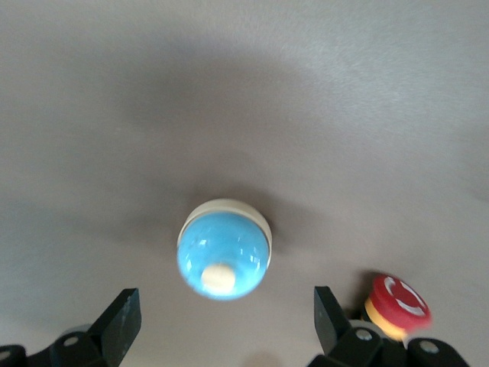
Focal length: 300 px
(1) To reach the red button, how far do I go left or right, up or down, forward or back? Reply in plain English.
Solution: The red button is 105 millimeters right, 17 millimeters down and 16 millimeters forward.
